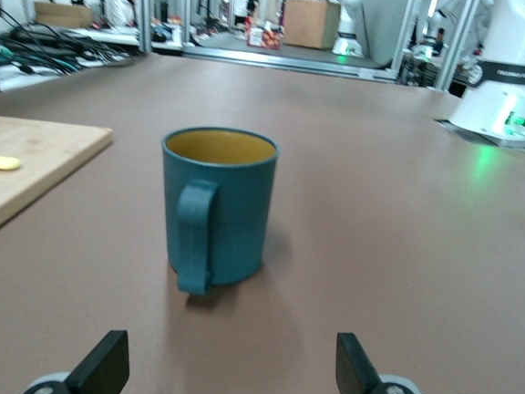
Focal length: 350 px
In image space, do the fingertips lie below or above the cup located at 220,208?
In the photo, the fingertips are below the cup located at 220,208.
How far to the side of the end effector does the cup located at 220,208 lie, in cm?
Roughly 1.2 cm left for the cup located at 220,208.
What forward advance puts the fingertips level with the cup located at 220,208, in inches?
About 2.3 in along the axis.
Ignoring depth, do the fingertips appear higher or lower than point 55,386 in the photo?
In the photo, the fingertips appear higher than point 55,386.
